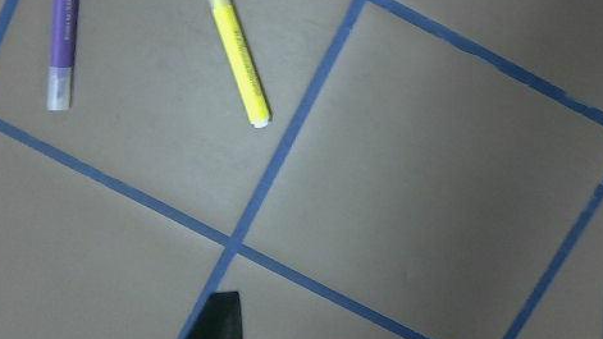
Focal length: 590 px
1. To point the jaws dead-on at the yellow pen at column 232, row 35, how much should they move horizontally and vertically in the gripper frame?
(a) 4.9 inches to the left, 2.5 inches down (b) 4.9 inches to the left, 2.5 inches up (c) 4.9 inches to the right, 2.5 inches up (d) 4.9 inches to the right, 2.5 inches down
(b) 4.9 inches to the left, 2.5 inches up
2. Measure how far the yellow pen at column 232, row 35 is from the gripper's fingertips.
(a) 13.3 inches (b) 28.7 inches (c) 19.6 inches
(a) 13.3 inches
